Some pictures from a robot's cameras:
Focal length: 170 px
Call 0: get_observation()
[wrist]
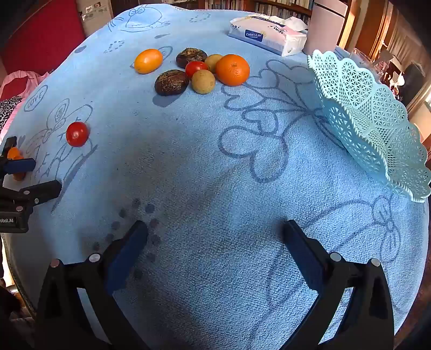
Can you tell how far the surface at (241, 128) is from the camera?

14.0cm

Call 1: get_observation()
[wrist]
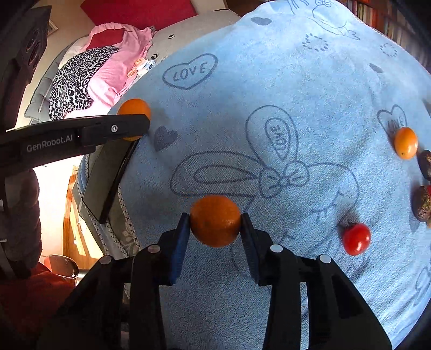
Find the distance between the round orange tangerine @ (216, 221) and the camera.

10.1cm

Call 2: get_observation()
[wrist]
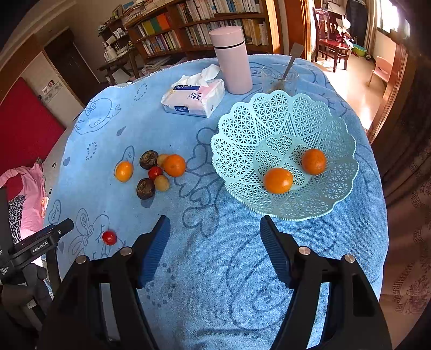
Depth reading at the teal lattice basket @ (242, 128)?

26.9cm

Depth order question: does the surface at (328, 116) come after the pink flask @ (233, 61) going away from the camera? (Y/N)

N

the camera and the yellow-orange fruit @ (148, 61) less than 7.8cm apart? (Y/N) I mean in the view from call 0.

N

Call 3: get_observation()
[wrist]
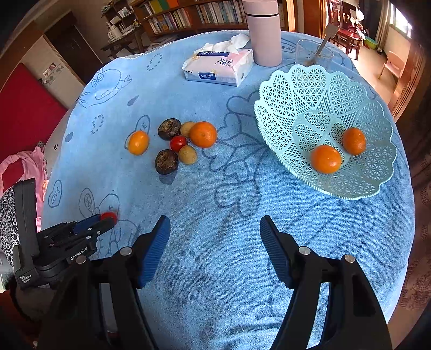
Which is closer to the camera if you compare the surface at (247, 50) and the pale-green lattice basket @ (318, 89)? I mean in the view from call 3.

The pale-green lattice basket @ (318, 89)

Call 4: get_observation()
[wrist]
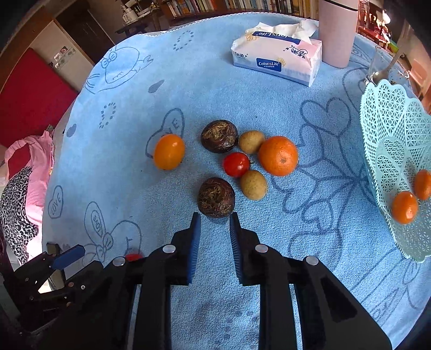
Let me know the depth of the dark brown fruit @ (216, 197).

15.2cm

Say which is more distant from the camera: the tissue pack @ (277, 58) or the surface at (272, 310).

The tissue pack @ (277, 58)

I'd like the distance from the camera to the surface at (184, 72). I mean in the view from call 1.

19.4cm

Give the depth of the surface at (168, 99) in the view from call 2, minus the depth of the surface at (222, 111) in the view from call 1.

15.3cm

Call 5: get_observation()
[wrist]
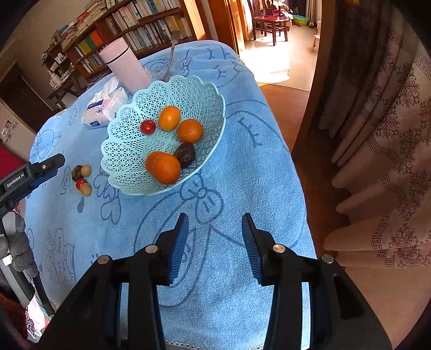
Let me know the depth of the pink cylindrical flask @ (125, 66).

26.8cm

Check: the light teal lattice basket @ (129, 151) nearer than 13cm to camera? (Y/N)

N

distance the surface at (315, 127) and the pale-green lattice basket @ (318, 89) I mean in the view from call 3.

7.4cm

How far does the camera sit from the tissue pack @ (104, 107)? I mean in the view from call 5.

29.4cm

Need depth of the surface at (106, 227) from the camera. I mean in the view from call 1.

19.7cm

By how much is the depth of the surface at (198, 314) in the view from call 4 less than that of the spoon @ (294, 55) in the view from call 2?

9.8cm

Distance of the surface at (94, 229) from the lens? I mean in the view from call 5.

24.3cm

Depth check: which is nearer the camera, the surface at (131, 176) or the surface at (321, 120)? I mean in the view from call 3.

The surface at (321, 120)

